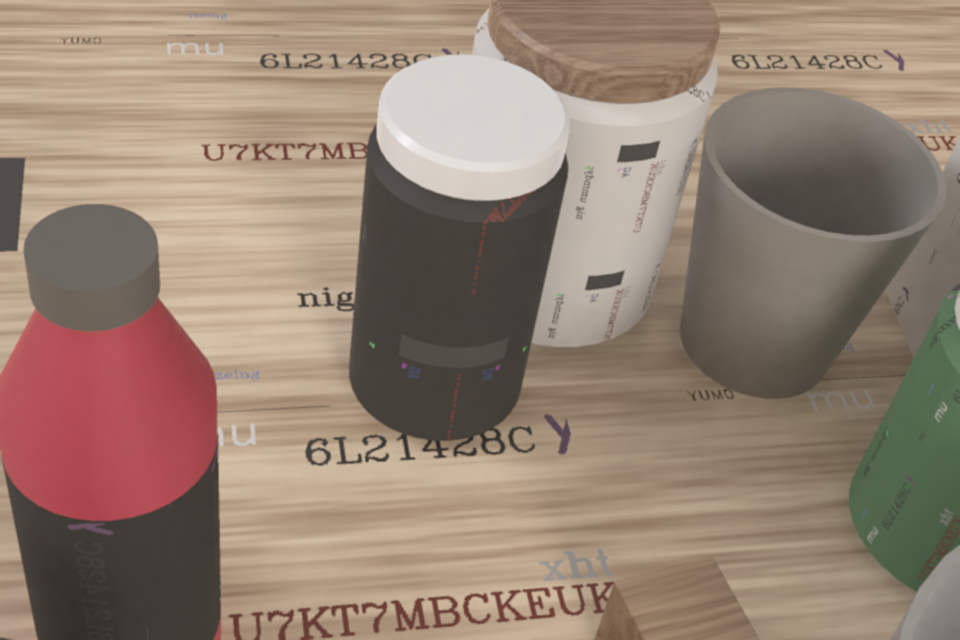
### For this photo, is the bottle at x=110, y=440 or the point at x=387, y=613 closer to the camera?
bottle at x=110, y=440

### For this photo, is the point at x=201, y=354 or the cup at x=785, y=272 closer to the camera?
point at x=201, y=354

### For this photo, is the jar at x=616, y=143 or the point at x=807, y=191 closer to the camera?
jar at x=616, y=143

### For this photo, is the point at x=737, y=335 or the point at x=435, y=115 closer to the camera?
point at x=435, y=115

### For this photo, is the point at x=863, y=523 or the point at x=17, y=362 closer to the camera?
point at x=17, y=362

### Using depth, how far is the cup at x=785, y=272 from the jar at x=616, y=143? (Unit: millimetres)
77

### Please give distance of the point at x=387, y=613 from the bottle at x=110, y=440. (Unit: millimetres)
152

